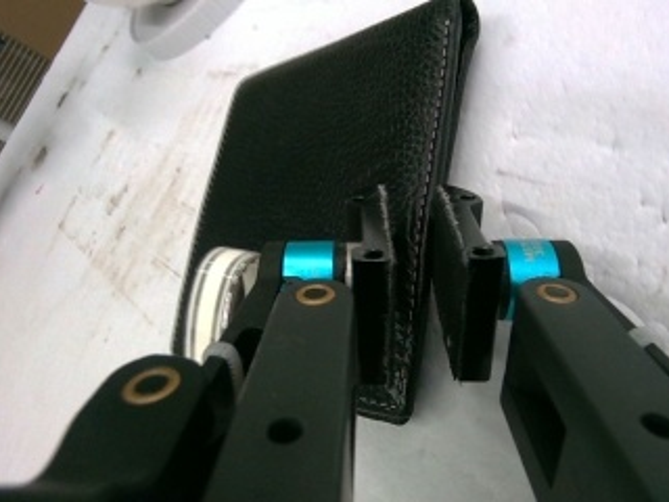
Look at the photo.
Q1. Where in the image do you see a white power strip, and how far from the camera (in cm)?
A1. no white power strip visible

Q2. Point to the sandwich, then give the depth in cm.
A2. sandwich not visible

